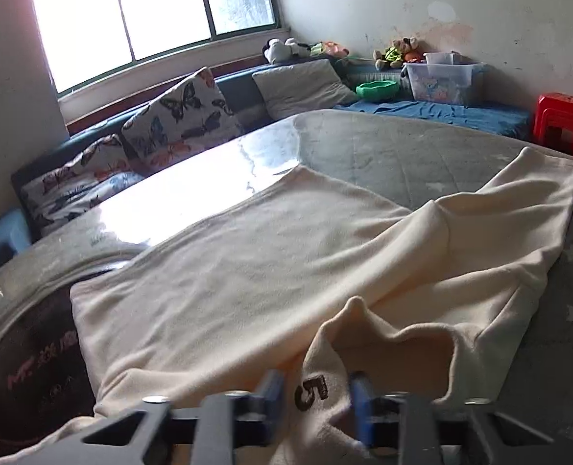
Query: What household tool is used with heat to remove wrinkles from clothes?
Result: an iron
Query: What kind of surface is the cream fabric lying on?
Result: It is lying on a dark, glossy tabletop.
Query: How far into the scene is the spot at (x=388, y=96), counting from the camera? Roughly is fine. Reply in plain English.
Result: 211 centimeters, roughly.
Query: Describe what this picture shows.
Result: A cream piece of clothing lies spread on a dark, shiny table in front of a gripper, with cushions, toys and a plastic box in the background.
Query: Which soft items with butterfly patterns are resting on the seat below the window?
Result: patterned cushions
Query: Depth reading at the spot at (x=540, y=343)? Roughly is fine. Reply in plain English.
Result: 16 centimeters.
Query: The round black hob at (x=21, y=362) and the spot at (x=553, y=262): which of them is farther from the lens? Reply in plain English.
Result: The round black hob at (x=21, y=362) is the more distant one.
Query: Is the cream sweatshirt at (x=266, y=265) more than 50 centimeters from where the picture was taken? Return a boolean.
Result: false
